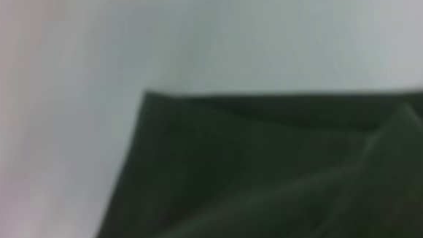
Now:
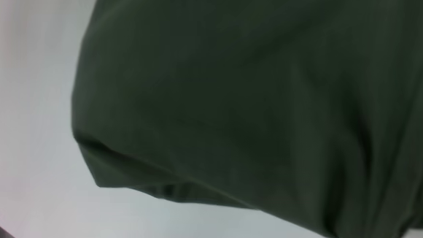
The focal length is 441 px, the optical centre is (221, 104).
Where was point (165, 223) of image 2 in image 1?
out of view
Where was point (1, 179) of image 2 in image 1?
out of view
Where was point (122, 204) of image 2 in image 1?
out of view
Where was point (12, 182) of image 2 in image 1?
out of view
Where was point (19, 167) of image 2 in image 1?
out of view
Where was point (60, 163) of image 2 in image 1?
out of view
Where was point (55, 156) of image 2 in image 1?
out of view
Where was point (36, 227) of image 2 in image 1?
out of view
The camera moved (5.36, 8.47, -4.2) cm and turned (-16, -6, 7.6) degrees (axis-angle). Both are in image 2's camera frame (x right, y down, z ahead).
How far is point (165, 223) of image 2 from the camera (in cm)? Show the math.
In image 1: out of view, so can't triangulate
Depth by eye ≈ 34.1 cm
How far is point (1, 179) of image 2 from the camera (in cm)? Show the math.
In image 1: out of view, so can't triangulate
Depth by eye ≈ 43.6 cm
